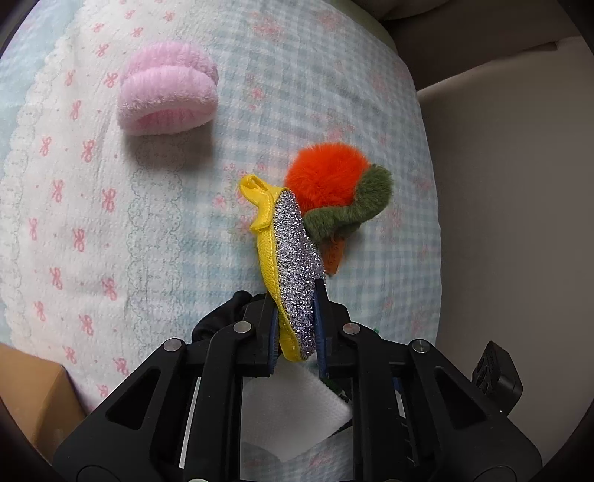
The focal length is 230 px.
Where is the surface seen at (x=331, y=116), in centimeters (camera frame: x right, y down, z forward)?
(3.5, -11.4, 21.6)

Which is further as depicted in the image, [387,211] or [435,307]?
[435,307]

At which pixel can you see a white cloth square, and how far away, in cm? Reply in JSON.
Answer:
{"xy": [293, 408], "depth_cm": 16.3}

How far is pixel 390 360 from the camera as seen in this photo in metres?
0.064

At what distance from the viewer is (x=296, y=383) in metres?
0.170

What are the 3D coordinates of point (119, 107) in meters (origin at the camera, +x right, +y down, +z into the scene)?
(-0.107, -0.072, 0.092)

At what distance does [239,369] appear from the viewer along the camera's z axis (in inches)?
2.48

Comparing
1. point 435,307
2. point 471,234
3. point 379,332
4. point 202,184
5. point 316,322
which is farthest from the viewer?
point 471,234

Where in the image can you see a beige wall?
[519, 222]

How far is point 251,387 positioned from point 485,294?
1.604ft

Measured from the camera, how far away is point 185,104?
0.347 ft

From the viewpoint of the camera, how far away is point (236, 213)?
0.540 feet

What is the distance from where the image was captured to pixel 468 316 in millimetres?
380

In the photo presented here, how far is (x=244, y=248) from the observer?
167 mm

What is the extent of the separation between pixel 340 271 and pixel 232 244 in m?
0.106

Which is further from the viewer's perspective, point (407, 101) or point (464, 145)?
point (464, 145)

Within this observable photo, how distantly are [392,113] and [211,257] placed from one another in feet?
0.976

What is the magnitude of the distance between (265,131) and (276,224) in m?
0.112

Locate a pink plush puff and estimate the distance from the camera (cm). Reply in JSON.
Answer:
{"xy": [167, 104], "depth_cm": 9.9}

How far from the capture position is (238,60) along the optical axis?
6.45 inches
